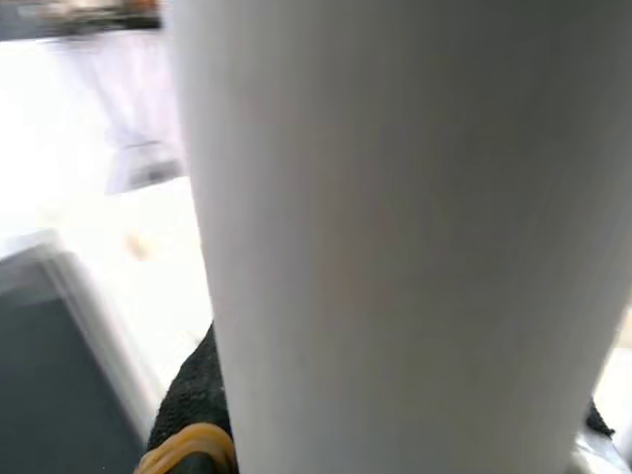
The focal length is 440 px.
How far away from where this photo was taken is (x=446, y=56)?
45 millimetres

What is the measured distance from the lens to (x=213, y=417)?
0.07 m

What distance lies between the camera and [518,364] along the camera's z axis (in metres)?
0.05

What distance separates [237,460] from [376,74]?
0.06m

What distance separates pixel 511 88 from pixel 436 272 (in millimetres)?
21

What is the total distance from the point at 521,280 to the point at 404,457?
31mm

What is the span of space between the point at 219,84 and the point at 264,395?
0.137ft

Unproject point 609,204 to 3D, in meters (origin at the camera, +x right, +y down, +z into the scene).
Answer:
(0.032, -0.004, 0.049)

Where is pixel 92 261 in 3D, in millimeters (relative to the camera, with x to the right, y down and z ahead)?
(-183, 20, 354)

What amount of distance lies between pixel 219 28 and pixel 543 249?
0.142 feet

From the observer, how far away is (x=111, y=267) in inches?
14.18

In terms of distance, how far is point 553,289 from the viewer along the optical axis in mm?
49

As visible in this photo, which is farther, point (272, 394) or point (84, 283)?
point (84, 283)

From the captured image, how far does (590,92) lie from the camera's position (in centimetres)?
4.6

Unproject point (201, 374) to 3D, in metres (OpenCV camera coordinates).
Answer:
(-0.019, 0.022, 0.071)

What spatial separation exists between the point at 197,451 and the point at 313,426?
0.72 inches

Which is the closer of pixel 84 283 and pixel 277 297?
pixel 277 297

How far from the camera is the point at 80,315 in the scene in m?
0.31

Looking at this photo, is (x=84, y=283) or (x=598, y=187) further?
(x=84, y=283)

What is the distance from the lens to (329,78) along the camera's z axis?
1.86 inches

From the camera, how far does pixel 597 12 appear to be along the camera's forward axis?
4.4 cm
